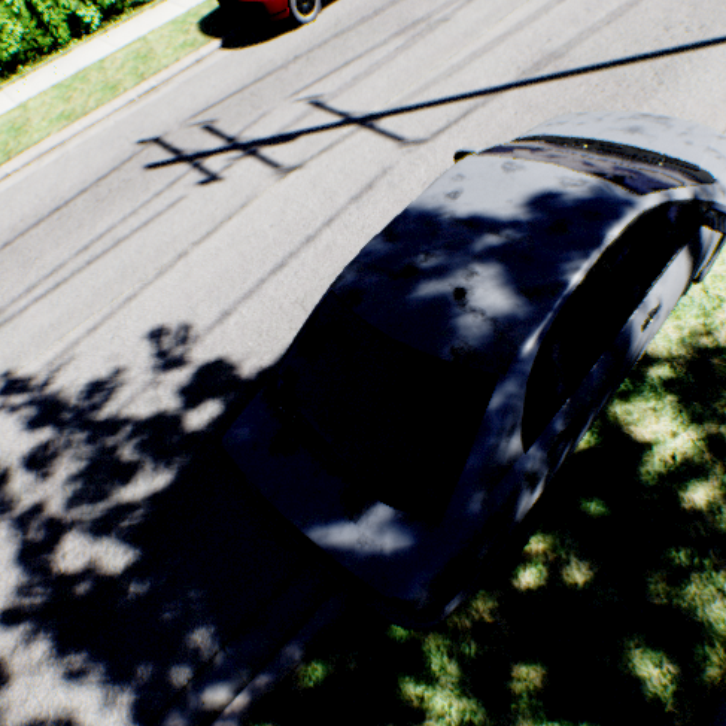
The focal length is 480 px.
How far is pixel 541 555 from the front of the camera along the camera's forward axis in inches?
128

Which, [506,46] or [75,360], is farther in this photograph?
[506,46]

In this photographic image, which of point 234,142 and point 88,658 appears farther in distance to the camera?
point 234,142

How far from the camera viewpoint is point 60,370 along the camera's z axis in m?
5.43

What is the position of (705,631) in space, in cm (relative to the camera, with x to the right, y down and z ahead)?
(211, 165, 281)

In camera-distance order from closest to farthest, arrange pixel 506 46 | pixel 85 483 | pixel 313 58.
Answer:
pixel 85 483 → pixel 506 46 → pixel 313 58

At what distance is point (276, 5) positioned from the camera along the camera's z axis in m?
8.59

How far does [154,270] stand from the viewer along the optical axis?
6.04 metres

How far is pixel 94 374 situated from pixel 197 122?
4.78 meters

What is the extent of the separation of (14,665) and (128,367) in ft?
8.88

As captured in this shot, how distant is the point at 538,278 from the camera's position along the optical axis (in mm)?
2582

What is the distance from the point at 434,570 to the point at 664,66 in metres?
7.21

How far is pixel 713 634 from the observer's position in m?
2.79

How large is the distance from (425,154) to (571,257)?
4152mm

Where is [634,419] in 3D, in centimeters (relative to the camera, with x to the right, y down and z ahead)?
(212, 44, 361)

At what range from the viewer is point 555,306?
249cm

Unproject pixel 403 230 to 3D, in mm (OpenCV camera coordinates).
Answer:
(270, -865, 3118)

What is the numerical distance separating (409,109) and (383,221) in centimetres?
231

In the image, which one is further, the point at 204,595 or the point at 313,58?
the point at 313,58

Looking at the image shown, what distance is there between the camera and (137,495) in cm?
435

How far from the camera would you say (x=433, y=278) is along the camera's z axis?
9.10ft

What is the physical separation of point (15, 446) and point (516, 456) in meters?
4.97

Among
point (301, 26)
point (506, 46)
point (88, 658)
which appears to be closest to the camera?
point (88, 658)
